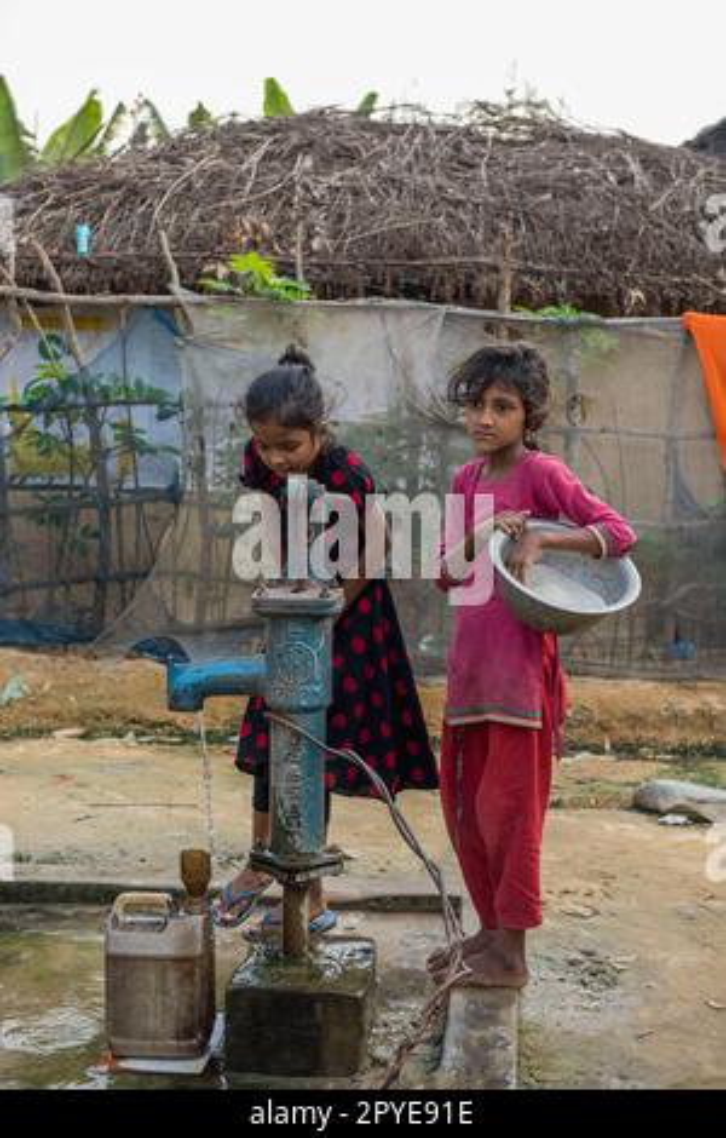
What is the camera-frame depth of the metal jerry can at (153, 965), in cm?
268.6
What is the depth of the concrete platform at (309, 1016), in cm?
263.7
